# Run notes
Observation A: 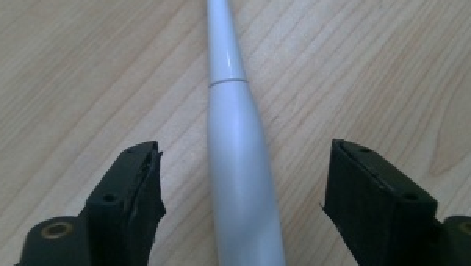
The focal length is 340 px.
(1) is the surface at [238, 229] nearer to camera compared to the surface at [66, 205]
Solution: yes
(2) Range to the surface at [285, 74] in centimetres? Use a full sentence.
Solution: The scene depth at the surface at [285, 74] is 15.3 centimeters.
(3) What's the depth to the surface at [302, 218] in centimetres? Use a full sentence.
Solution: The camera sees the surface at [302, 218] at a depth of 14.2 centimeters.
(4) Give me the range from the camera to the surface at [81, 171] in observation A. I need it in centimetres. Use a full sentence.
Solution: The surface at [81, 171] in observation A lies at roughly 14.4 centimeters from the camera.
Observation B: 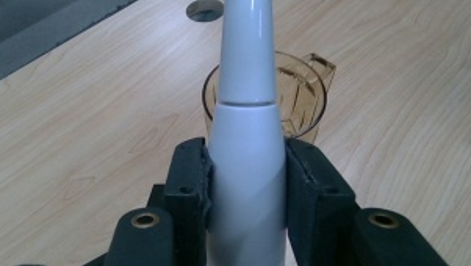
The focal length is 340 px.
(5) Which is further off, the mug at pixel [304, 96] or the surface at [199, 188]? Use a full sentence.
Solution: Of the mug at pixel [304, 96] and the surface at [199, 188], the one farther from the camera is the mug at pixel [304, 96].
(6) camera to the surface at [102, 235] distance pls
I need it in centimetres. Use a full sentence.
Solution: The surface at [102, 235] is at a depth of 26.3 centimeters.
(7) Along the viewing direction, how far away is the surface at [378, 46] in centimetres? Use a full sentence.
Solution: The camera's distance to the surface at [378, 46] comes out to 38.7 centimeters.
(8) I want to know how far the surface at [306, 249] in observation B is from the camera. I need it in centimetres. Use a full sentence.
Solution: The z-distance from the camera to the surface at [306, 249] in observation B is 8.2 centimeters.
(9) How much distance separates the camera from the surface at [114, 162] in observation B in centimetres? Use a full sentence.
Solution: The surface at [114, 162] in observation B is at a depth of 30.3 centimeters.
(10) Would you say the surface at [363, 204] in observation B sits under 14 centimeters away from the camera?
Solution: no
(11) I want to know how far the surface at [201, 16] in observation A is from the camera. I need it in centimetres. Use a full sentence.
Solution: The image puts the surface at [201, 16] in observation A at a depth of 15.7 centimeters.
